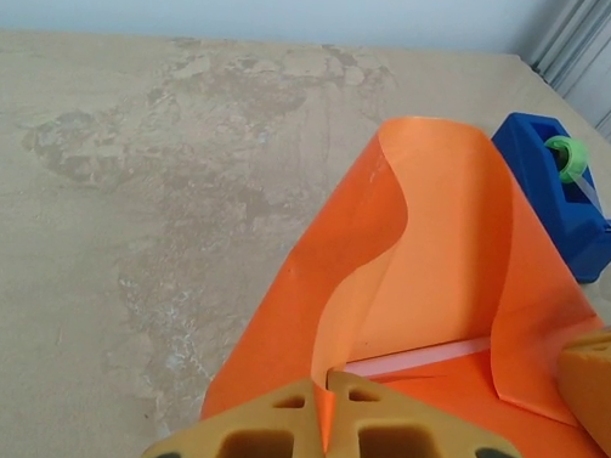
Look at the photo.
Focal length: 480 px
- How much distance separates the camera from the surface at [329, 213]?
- 111 millimetres
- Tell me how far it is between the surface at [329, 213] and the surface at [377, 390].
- 43 millimetres
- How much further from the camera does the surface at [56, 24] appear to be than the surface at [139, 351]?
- 215 millimetres
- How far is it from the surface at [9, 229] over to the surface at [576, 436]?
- 307 millimetres
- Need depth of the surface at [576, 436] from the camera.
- 127 millimetres
